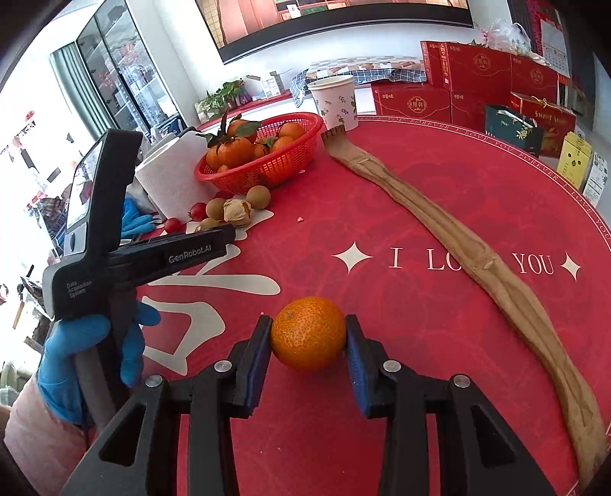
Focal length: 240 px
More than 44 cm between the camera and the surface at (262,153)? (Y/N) N
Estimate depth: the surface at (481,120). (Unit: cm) 83.5 cm
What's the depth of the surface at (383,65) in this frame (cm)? 96.8 cm
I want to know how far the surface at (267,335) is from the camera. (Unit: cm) 10.2 cm
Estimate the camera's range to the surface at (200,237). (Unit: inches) 5.6 in
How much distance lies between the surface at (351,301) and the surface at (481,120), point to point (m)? 1.375 m
